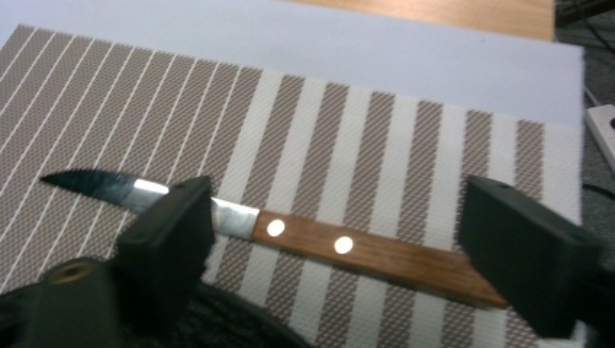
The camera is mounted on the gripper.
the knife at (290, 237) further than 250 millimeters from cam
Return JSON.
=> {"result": false}
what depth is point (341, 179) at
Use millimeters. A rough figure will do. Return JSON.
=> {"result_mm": 139}
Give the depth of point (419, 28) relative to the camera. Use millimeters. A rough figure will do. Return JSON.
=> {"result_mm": 165}
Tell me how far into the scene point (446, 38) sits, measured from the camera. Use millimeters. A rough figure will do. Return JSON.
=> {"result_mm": 162}
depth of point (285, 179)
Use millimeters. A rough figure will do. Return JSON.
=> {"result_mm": 141}
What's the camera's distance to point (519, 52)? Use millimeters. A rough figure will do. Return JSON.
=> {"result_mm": 157}
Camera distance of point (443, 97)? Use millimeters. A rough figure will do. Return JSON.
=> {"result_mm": 150}
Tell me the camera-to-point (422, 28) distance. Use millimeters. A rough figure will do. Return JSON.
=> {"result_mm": 165}
